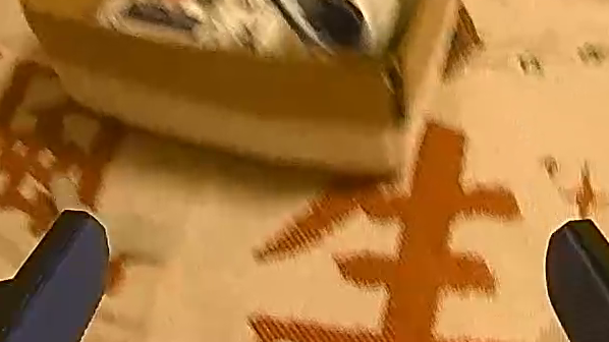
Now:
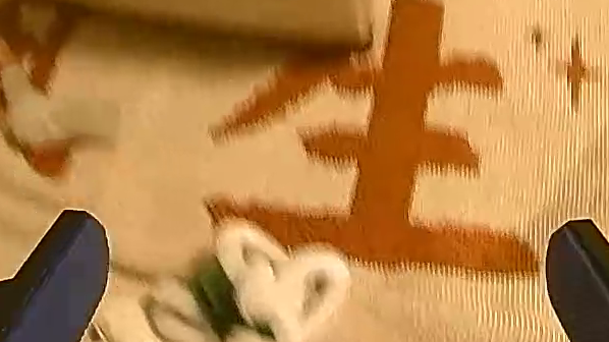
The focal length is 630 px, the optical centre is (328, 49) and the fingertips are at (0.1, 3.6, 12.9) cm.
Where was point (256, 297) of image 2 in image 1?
out of view
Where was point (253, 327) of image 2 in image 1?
out of view
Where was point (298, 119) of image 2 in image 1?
[334, 245]
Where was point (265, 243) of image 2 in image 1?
out of view
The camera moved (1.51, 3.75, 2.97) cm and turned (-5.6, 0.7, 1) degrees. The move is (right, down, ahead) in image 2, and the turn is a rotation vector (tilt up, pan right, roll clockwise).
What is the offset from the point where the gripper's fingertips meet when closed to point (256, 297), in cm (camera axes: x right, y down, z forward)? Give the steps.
Same point in image 1: out of view, so can't triangulate
Depth by eye ≈ 20.0 cm
Right of the camera ≈ -2.4 cm
Down from the camera ≈ 8.4 cm
Offset = (right, down, depth) - fingertips = (-2.4, 8.4, 20.0) - (0.1, 3.6, 12.9) = (-2.5, 4.8, 7.1) cm
Is that point where the fingertips would close? no
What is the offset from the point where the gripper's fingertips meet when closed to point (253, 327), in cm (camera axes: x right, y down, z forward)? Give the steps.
Same point in image 1: out of view, so can't triangulate
Depth by eye ≈ 19.8 cm
Right of the camera ≈ -2.5 cm
Down from the camera ≈ 9.4 cm
Offset = (right, down, depth) - fingertips = (-2.5, 9.4, 19.8) - (0.1, 3.6, 12.9) = (-2.6, 5.8, 6.9) cm
Is that point where the fingertips would close? no
